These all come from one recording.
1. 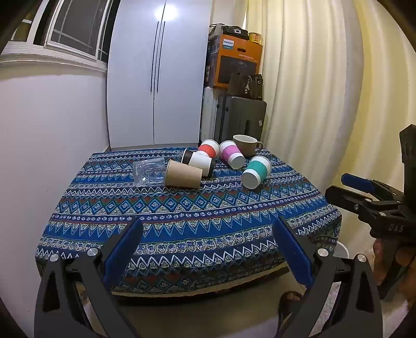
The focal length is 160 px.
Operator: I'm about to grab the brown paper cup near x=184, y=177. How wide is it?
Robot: 0.058 m
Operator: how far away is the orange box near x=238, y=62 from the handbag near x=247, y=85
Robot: 0.289 m
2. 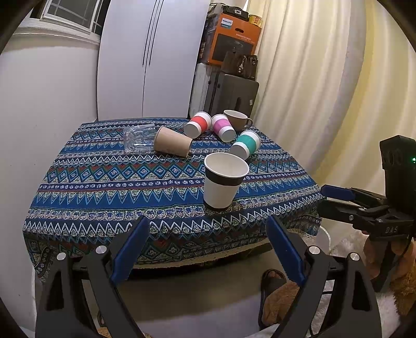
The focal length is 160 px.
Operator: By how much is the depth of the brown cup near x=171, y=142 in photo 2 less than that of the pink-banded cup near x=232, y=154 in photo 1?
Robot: 0.138 m
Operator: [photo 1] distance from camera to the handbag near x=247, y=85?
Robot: 1.114 m
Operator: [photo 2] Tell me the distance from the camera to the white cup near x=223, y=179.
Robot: 0.238 m
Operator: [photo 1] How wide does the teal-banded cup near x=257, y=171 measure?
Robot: 0.061 m
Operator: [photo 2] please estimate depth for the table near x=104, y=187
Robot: 0.276 m
